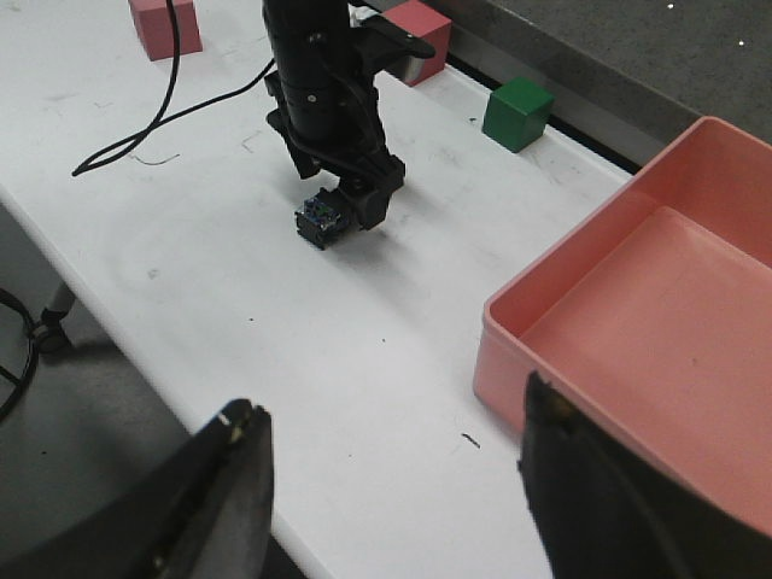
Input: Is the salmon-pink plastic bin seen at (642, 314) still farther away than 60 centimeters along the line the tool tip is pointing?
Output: No
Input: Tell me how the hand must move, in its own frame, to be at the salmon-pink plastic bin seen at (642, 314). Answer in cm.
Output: Right by 21.2 centimeters, down by 13.5 centimeters and forward by 36.1 centimeters
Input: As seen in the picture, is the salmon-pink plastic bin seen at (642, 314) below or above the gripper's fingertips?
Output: Above
